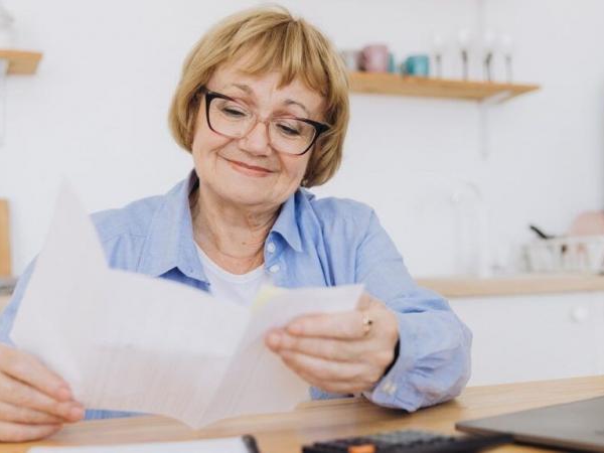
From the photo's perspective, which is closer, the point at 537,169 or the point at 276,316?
the point at 276,316

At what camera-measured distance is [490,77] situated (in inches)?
121

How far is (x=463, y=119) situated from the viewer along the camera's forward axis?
3051 millimetres

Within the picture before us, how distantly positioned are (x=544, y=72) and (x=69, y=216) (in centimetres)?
277

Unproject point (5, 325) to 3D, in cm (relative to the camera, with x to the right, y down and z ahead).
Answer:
(-38, 13, 109)

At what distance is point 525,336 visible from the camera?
246 cm

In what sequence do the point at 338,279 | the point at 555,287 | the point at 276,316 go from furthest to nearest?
the point at 555,287 → the point at 338,279 → the point at 276,316

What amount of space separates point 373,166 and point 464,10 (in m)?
0.70

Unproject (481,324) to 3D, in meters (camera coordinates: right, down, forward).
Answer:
(0.51, 0.28, 2.41)

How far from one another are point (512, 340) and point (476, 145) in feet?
2.88

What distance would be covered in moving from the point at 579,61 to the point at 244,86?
91.2 inches

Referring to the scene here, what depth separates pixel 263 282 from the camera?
1.41m

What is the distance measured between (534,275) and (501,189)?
475 mm

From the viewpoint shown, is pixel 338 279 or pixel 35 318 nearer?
pixel 35 318

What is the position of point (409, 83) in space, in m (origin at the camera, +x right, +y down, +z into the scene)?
(0.35, -0.47, 2.77)

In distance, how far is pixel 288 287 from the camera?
1.36m

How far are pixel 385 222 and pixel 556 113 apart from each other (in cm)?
86

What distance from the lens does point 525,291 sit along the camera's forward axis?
2441 mm

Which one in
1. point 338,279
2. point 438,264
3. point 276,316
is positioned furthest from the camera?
point 438,264

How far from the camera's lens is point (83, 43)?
101 inches

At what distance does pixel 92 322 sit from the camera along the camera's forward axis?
28.8 inches

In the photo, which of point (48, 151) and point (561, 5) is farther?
point (561, 5)

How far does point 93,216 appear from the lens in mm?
1343
